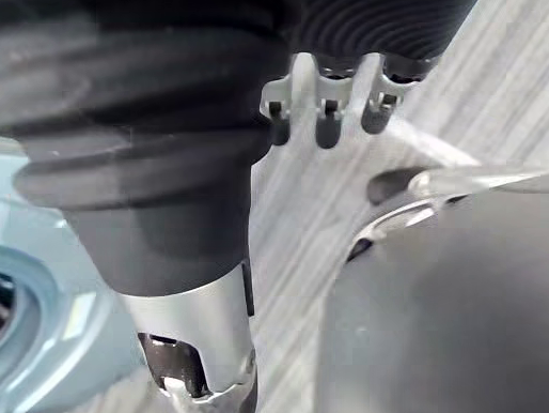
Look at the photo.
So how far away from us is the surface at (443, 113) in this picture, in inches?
Somewhere near 19.1 in.
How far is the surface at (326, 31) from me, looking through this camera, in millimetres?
Its depth is about 79 mm.
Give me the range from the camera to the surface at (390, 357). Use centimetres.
It's 14.9 cm away.
